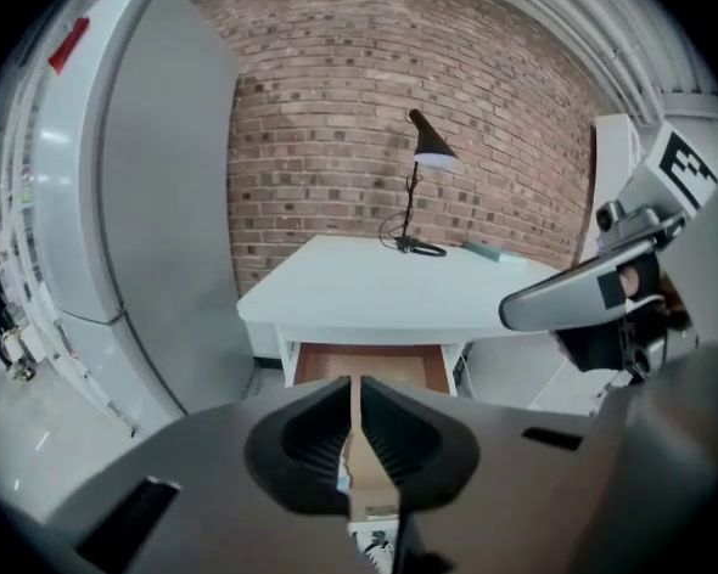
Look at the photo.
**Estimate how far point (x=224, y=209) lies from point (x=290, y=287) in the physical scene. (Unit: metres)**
approximately 0.588 m

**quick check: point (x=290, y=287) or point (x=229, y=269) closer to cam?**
point (x=290, y=287)

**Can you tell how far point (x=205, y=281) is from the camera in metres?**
approximately 0.502 m

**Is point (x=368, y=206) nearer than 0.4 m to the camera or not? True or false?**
false

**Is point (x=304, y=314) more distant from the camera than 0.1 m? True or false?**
true

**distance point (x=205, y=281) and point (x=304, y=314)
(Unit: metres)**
approximately 0.546 m

